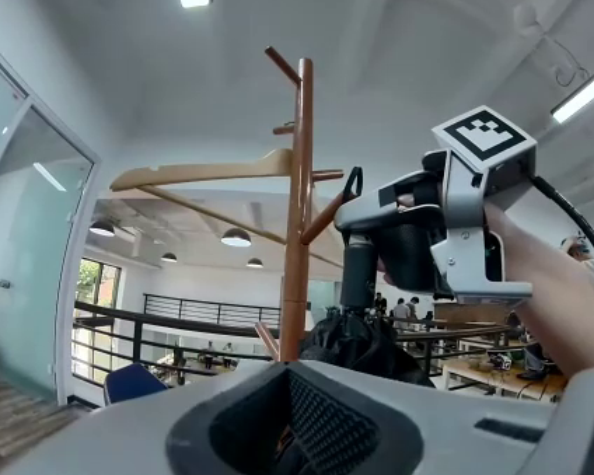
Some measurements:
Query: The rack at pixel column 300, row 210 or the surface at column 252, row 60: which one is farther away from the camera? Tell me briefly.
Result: Farther: the surface at column 252, row 60
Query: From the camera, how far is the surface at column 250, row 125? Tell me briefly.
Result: About 2.10 metres.
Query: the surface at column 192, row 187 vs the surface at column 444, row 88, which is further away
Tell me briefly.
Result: The surface at column 444, row 88 is the more distant one.
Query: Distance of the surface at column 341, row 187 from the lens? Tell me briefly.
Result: Roughly 1.99 metres from the viewpoint.
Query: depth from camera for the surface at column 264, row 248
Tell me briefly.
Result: Looks like 6.16 metres.
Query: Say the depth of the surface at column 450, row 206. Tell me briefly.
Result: 0.14 metres.
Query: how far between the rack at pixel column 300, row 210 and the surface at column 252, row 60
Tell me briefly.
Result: Roughly 2.62 metres in a straight line.
